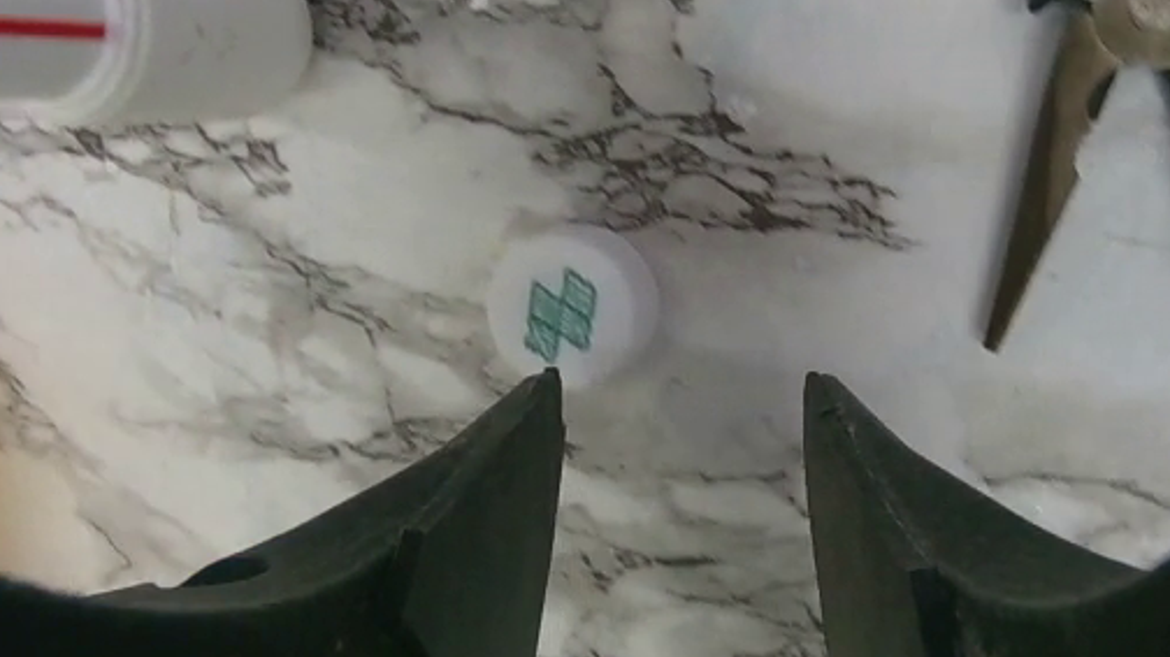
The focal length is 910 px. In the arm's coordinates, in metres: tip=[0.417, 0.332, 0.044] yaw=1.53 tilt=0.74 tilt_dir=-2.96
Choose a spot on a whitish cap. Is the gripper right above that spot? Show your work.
Whitish cap: pixel (572, 305)
Spot straight below the gripper: (711, 363)
Gap right in the picture ≈ -0.023 m
Gap up in the picture ≈ 0.013 m
Picture right, in the arm's axes = (cos(yaw), sin(yaw)) = (cos(1.53), sin(1.53)) = (0.041, 0.999)
Picture up, in the arm's axes = (-sin(yaw), cos(yaw)) = (-0.999, 0.041)
Move = gap right × picture right + gap up × picture up = -0.023 × (0.041, 0.999) + 0.013 × (-0.999, 0.041) = (-0.014, -0.022) m
New position = tip + move = (0.417, 0.332) + (-0.014, -0.022) = (0.403, 0.310) m
Distance to move = √((-0.014)² + (-0.022)²) = 0.026 m
Lined up (within 0.02 m)? 0.026 ≥ 0.02, so no
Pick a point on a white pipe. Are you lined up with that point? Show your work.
White pipe: pixel (128, 8)
Spot straight below the gripper: (711, 363)
Gap right in the picture ≈ -0.071 m
Gap up in the picture ≈ 0.061 m
Picture right, in the arm's axes = (cos(yaw), sin(yaw)) = (cos(1.53), sin(1.53)) = (0.041, 0.999)
Picture up, in the arm's axes = (-sin(yaw), cos(yaw)) = (-0.999, 0.041)
Move = gap right × picture right + gap up × picture up = -0.071 × (0.041, 0.999) + 0.061 × (-0.999, 0.041) = (-0.064, -0.068) m
New position = tip + move = (0.417, 0.332) + (-0.064, -0.068) = (0.353, 0.264) m
Distance to move = √((-0.064)² + (-0.068)²) = 0.093 m
Lined up (within 0.02 m)? 0.093 ≥ 0.02, so no
